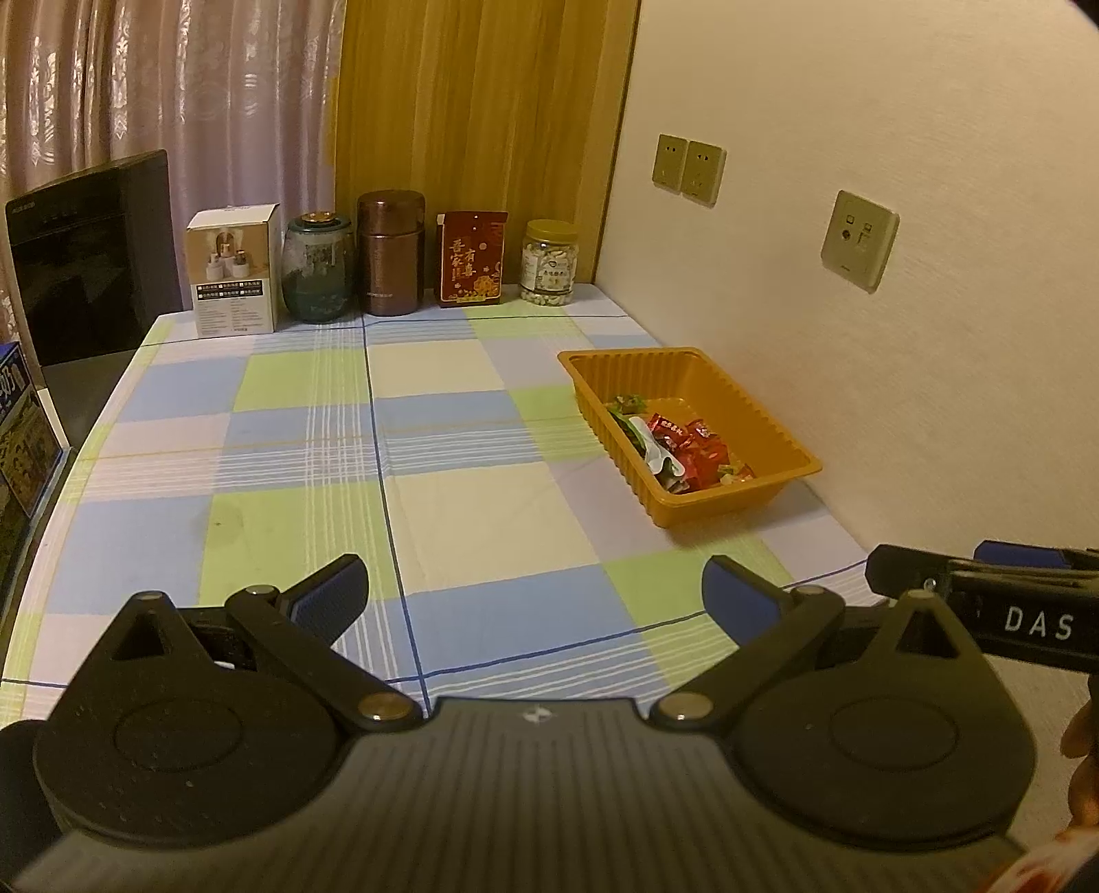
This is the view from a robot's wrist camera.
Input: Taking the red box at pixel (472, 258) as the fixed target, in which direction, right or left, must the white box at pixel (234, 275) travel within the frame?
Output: right
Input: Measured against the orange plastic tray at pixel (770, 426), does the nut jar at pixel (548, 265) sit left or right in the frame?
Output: left
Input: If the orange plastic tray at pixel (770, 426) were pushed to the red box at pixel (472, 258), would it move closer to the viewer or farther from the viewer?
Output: farther
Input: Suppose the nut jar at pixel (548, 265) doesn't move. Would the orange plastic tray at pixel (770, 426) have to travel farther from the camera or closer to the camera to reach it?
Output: farther
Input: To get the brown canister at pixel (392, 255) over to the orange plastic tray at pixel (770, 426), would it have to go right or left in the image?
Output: right
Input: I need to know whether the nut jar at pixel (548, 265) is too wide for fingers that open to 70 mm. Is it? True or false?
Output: true
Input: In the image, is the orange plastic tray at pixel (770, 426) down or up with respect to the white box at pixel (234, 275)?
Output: down
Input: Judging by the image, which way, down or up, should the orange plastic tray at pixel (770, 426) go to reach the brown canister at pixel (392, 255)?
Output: up
